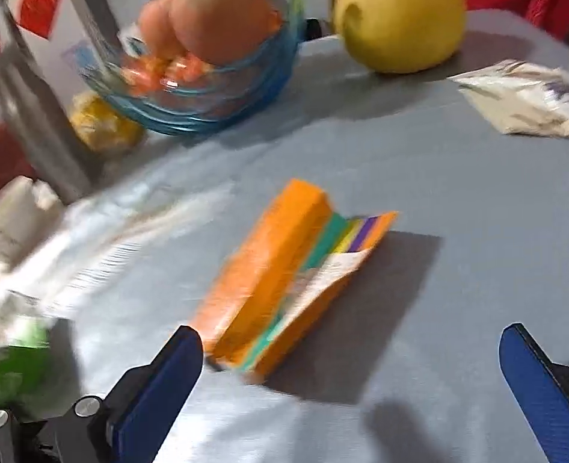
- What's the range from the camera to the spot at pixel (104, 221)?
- about 31.9 cm
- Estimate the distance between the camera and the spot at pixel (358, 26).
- about 27.4 cm
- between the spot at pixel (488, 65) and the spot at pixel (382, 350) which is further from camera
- the spot at pixel (488, 65)
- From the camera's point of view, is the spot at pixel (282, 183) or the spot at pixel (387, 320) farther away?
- the spot at pixel (282, 183)
